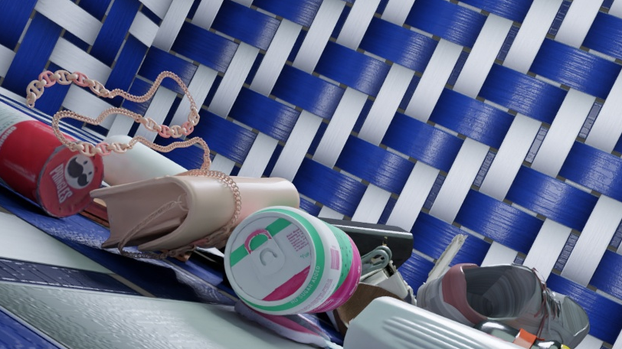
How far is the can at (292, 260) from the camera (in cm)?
62.1
